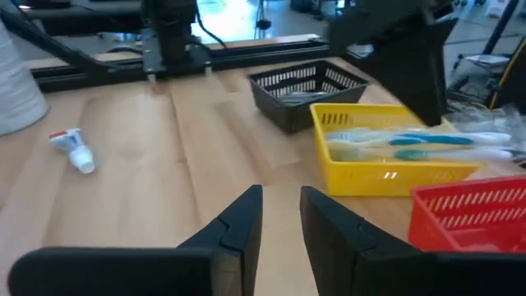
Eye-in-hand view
<question>Measured horizontally, which side edge of the photo is a longer distance from the white tube @ (66, 140): right or left?</question>
<answer>right</answer>
<question>If I poke the white tube @ (66, 140) on its left side, will it slide toward the centre of the photo?</question>
<answer>yes</answer>
